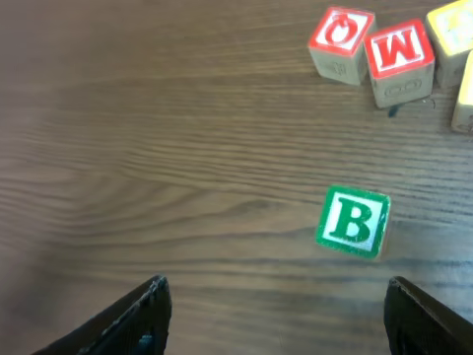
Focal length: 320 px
Hey, if I nudge the gripper 0.03 m forward, are the fingertips going to end up short of the green-marked block at pixel <354, 217>? Answer: yes
To line up with the green-marked block at pixel <354, 217>, should the gripper sidestep left or right? Answer: right
